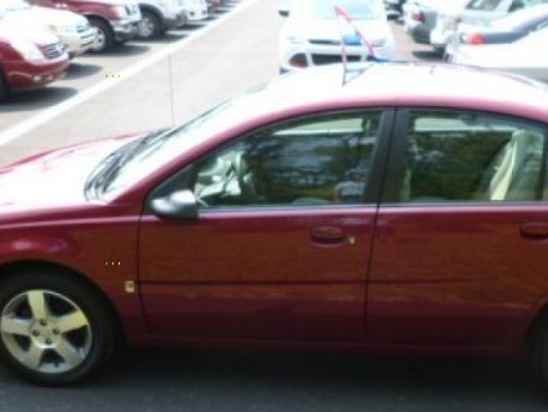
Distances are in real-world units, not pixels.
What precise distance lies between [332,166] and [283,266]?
0.52 metres

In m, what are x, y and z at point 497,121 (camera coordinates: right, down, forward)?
(1.05, -0.40, 4.14)

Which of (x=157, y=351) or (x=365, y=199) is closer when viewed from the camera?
(x=365, y=199)

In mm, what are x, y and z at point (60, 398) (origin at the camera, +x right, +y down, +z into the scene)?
(-1022, 929, 4439)

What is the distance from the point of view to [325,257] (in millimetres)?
4107

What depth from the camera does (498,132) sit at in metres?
4.13

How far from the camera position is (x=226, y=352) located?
4.92m

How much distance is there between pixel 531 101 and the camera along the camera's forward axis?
425cm

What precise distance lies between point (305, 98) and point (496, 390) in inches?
68.6

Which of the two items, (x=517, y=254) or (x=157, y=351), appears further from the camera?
(x=157, y=351)

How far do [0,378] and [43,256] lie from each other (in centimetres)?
77

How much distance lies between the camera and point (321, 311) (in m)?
4.18

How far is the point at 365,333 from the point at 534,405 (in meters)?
0.91

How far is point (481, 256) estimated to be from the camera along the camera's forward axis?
4011 millimetres

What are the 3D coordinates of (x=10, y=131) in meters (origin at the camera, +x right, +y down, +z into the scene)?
(-3.18, -0.90, 11.22)

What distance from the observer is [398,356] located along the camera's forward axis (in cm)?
444

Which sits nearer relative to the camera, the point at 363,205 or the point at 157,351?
the point at 363,205

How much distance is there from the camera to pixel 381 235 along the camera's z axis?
4.05 meters

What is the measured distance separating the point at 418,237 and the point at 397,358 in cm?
100

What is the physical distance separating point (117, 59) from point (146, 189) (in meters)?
15.4

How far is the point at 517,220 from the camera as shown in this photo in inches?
157
